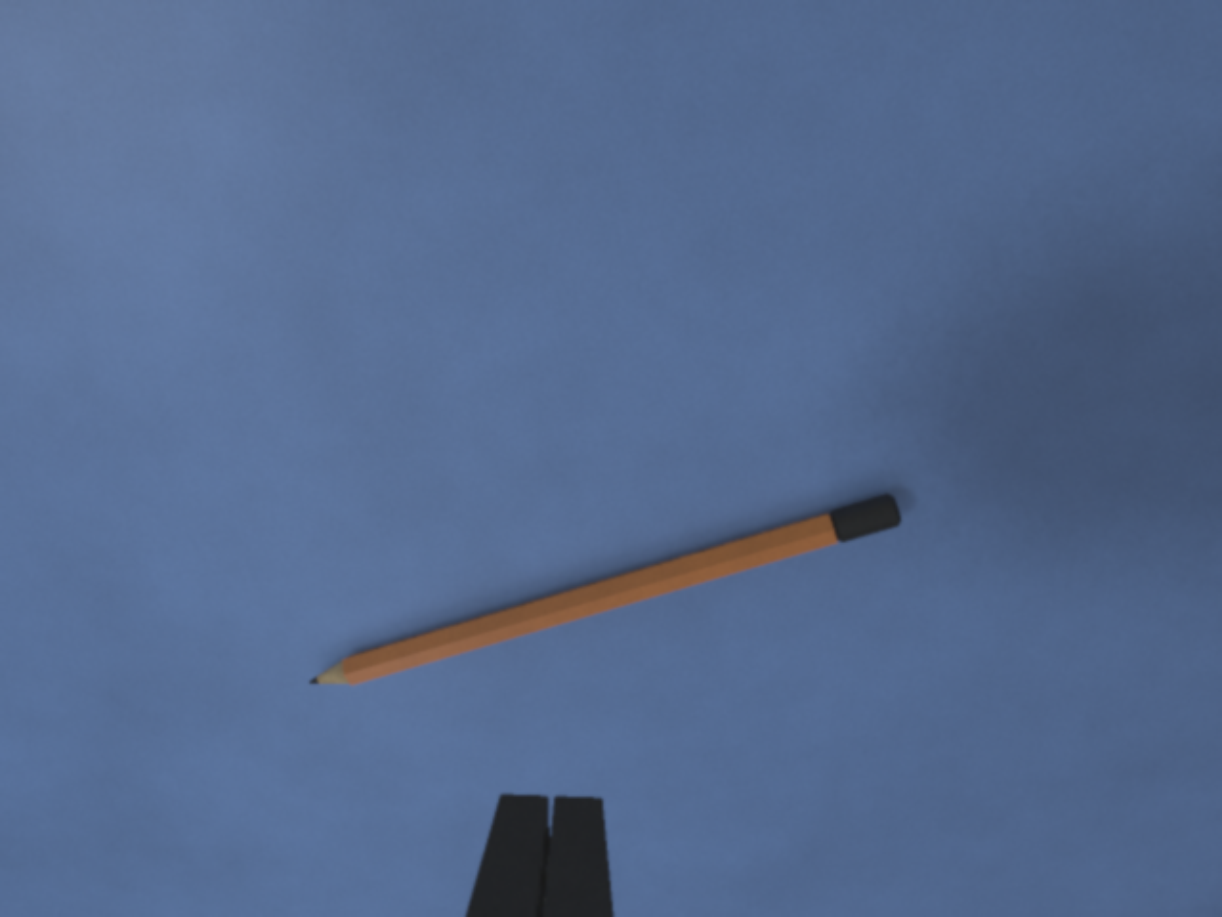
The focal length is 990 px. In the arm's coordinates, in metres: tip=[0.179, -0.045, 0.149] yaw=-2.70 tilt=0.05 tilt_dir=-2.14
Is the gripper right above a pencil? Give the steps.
Pencil: pixel (619, 591)
Where the gripper would land: (570, 418)
Error right in the picture ~ 0.012 m
Error up in the picture ~ -0.041 m
Picture right, in the arm's axes = (cos(yaw), sin(yaw)) = (cos(-2.70), sin(-2.70)) = (-0.904, -0.427)
Picture up, in the arm's axes = (-sin(yaw), cos(yaw)) = (0.427, -0.904)
Move = error right * picture right + error up * picture up = 0.012 * (-0.904, -0.427) + (-0.041) * (0.427, -0.904) = (-0.028, 0.032) m
New position = tip + move = (0.179, -0.045) + (-0.028, 0.032) = (0.151, -0.013) m
Distance to move = sqrt((-0.028)**2 + 0.032**2) = 0.043 m
Lined up (within 0.02 m)? 0.043 >= 0.02, so no
